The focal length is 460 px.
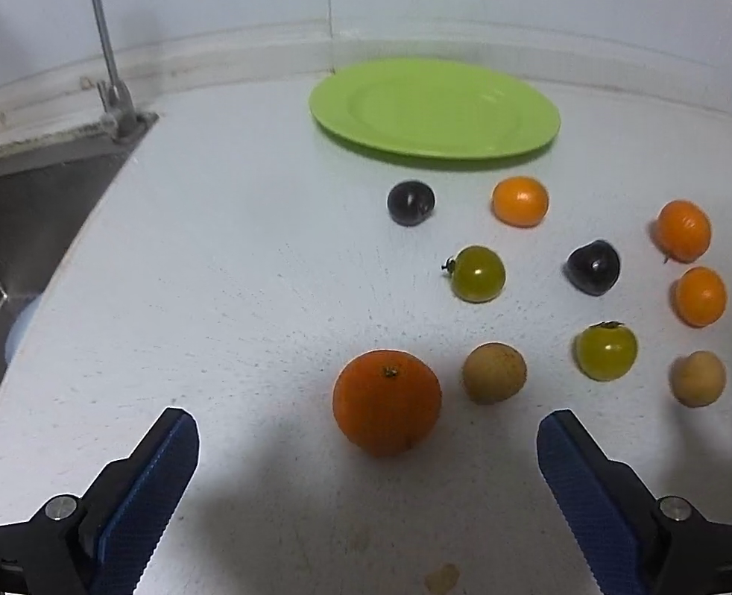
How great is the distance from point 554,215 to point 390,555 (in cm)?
23.6

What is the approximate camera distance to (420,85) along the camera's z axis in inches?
16.79

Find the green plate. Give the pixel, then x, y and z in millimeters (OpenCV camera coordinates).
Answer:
[434,111], at (62, -168, 386)

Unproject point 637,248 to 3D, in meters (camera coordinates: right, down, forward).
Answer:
(0.180, -0.032, 0.265)

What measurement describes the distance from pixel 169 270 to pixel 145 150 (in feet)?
0.596

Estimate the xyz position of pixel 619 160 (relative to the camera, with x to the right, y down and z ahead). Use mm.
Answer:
(223, -119, 346)

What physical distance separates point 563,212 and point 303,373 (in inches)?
8.17

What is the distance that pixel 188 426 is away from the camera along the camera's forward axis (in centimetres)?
10.2

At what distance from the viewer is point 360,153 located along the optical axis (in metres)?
0.342

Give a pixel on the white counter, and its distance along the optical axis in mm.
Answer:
(239, 305), 234 mm

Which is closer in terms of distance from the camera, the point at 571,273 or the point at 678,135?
the point at 571,273

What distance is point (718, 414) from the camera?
0.582 feet

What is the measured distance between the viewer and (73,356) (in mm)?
210

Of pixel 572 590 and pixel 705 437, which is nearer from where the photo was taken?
pixel 572 590

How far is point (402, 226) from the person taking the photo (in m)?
0.278

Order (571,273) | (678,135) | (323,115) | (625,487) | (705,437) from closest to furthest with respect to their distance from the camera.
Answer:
1. (625,487)
2. (705,437)
3. (571,273)
4. (323,115)
5. (678,135)

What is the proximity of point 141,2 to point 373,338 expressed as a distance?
0.473 meters

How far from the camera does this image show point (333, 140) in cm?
35.7

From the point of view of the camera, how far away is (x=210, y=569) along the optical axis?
142mm
